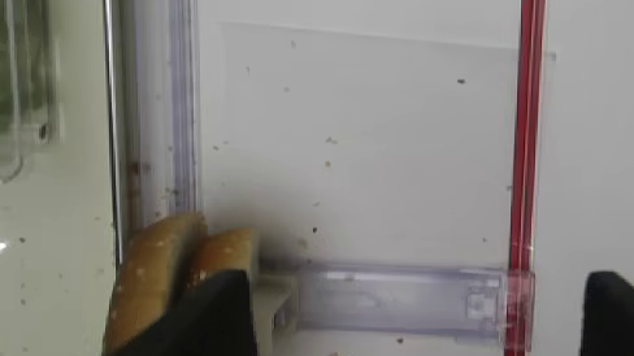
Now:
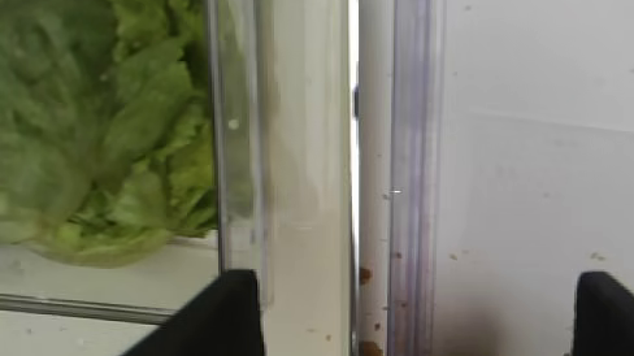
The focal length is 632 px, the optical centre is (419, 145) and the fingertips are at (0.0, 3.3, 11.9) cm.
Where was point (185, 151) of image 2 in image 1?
out of view
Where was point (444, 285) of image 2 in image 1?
[210, 172]
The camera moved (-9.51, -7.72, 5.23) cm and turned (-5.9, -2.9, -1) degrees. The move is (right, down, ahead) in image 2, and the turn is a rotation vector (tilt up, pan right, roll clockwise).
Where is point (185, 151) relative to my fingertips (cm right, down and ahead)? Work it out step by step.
Same point in image 1: out of view, so can't triangulate
Estimated depth: about 23.2 cm
Right of the camera = (x - centre x) * depth / focal length = (185 - 419) * 23.2 / 632 = -8.6 cm
Down from the camera = (y - centre y) * depth / focal length = (151 - 145) * 23.2 / 632 = 0.2 cm
Offset = (right, down, depth) - fingertips = (-8.6, 0.2, 23.2) - (0.0, 3.3, 11.9) = (-8.6, -3.1, 11.3) cm
Between the fingers? no
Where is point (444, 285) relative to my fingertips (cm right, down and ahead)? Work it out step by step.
Same point in image 1: (210, 172)
Lens distortion: small
Corrected for the turn = (210, 172) rotated by (5.9, 2.9, 1) degrees = (245, 104)
Parallax in x = 245 - 444 = -199 px
Pixels from centre = 245 - 419 = -174 px
Depth = (focal length * move right - pixels from centre * move ahead) / parallax = (632 * (-9.51) - (-174) * 5.23) / (-199) = (-6010.32 - (-910.02)) / (-199) = -5100.3 / (-199) = 25.6 cm
Right of the camera = (x - centre x) * depth / focal length = (444 - 419) * 25.6 / 632 = 1.0 cm
Down from the camera = (y - centre y) * depth / focal length = (285 - 145) * 25.6 / 632 = 5.7 cm
Offset = (right, down, depth) - fingertips = (1.0, 5.7, 25.6) - (0.0, 3.3, 11.9) = (1.0, 2.4, 13.7) cm
Between the fingers? no
